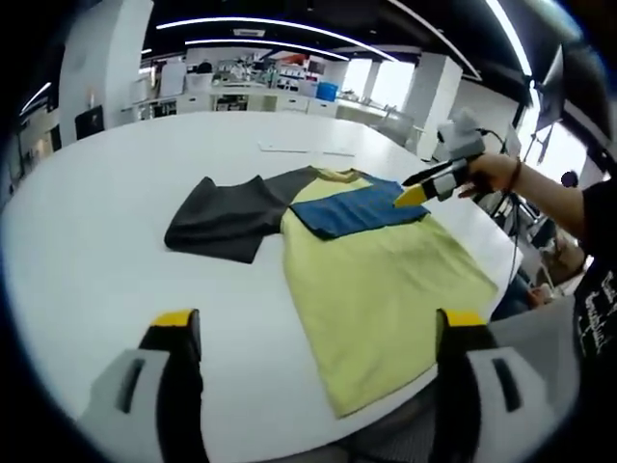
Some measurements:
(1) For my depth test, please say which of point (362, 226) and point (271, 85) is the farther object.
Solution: point (271, 85)
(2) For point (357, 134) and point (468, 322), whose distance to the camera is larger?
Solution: point (357, 134)
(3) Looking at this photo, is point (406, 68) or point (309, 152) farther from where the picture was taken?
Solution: point (406, 68)
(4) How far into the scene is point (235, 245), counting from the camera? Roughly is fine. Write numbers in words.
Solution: two hundred forty-five millimetres
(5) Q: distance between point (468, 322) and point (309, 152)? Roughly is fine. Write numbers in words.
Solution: five hundred fifty-eight millimetres
